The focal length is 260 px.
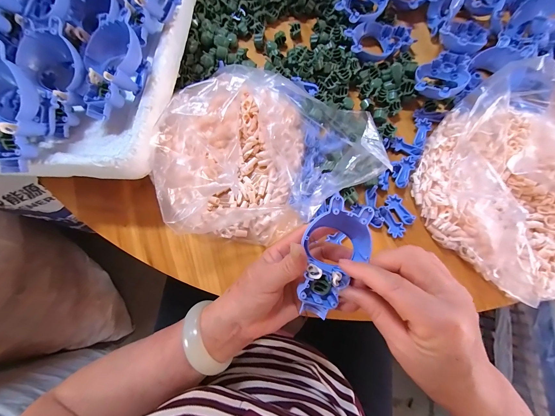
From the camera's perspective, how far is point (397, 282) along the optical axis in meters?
0.174

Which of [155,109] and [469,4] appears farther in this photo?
[469,4]

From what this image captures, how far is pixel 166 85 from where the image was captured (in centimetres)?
27.2

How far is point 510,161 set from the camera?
288 millimetres

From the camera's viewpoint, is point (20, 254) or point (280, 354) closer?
point (280, 354)

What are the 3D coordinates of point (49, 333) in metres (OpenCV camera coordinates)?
(-0.653, 0.359, 0.728)

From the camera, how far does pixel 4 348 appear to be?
2.133 feet

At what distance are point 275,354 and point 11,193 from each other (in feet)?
1.723

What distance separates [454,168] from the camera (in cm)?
29.5

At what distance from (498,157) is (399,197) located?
12.0 centimetres

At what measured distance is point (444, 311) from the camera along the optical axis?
0.531 feet

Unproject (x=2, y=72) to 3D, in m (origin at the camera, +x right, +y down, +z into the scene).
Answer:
(-0.239, -0.118, 0.219)

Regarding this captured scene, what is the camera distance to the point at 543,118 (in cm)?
29.9

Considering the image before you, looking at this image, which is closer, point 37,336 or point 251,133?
point 251,133

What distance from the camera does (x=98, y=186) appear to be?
30.8cm

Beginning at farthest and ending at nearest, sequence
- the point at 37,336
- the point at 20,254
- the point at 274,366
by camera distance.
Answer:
the point at 37,336
the point at 20,254
the point at 274,366

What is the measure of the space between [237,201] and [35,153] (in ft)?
0.623

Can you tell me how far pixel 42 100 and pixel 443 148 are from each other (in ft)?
1.383

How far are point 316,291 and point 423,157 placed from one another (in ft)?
0.698

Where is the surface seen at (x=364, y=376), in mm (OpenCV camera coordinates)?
(152, 293, 449)

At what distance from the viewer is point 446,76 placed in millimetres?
340

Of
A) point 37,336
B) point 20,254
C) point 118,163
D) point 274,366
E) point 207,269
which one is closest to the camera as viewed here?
point 118,163

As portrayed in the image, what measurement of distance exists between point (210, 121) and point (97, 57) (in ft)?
0.400
